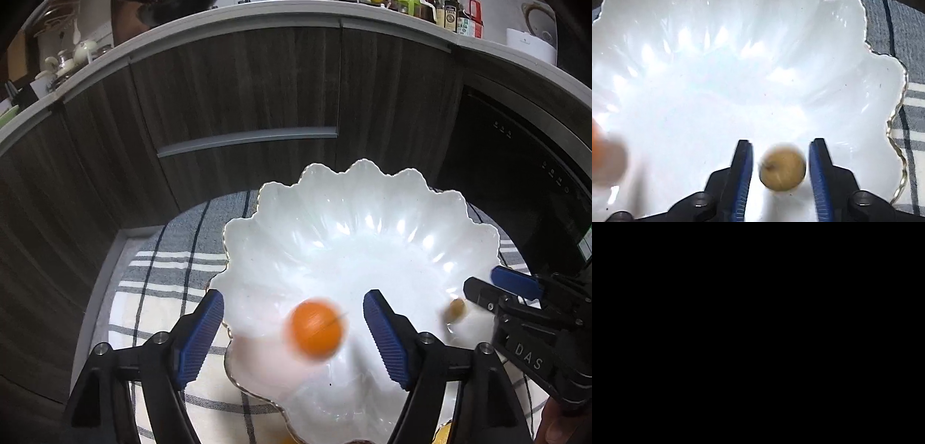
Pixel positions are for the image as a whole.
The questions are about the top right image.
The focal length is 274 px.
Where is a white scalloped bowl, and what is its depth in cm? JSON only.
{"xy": [705, 19], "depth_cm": 24.3}
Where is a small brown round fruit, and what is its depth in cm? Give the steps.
Position in the image: (783, 167)
Edge pixels: (759, 169), (805, 169)
Span in pixels = 805 - 759 = 46 px
Actual span: about 2.0 cm
Distance from the camera = focal length * actual span / span in pixels = 274 * 2.0 / 46 = 11.9 cm
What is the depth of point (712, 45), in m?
0.24
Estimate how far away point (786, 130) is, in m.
0.20
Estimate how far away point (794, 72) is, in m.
0.22
